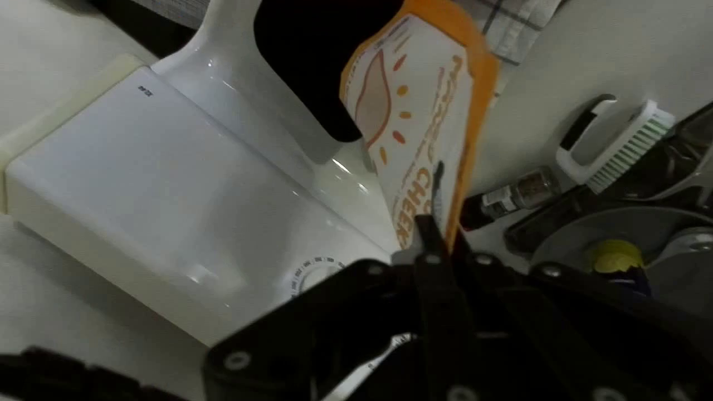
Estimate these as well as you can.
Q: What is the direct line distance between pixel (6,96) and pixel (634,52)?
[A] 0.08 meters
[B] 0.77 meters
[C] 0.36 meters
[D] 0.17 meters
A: B
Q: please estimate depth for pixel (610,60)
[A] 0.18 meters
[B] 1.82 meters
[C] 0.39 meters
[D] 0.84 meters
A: C
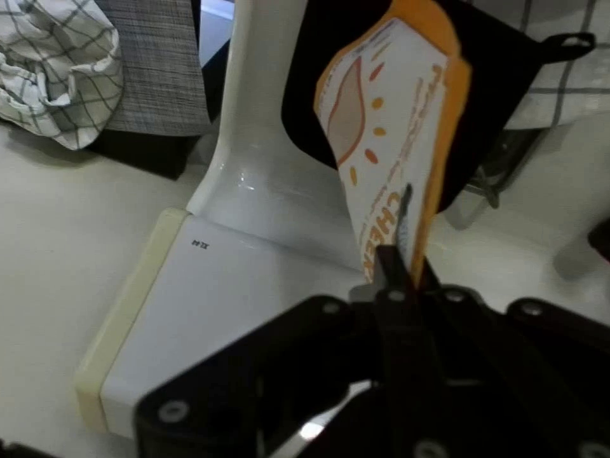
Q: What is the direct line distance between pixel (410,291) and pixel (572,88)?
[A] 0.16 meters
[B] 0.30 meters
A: B
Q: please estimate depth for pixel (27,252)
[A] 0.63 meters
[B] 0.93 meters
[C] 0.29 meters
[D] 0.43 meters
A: A
